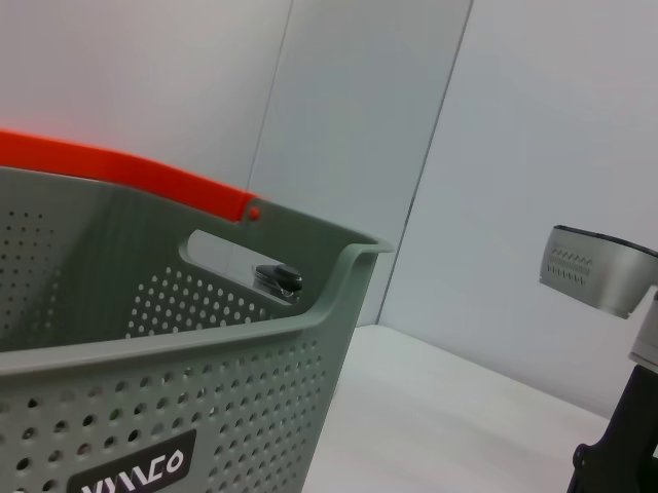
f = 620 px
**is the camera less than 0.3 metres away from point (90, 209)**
no

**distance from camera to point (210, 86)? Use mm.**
553 millimetres

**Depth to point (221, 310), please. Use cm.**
44.9 centimetres

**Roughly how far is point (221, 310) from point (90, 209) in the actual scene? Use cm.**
12.6 centimetres

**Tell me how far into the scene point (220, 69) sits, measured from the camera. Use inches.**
22.0 inches

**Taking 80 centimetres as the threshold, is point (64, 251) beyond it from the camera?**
no

